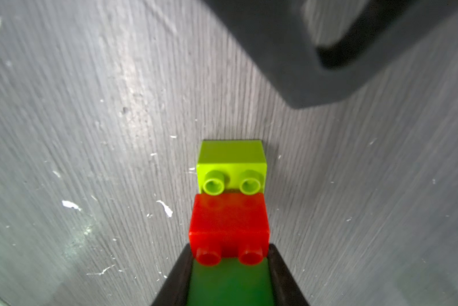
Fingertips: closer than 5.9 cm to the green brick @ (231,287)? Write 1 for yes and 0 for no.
1
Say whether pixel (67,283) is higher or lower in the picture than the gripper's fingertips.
lower
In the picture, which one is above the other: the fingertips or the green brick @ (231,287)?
the fingertips
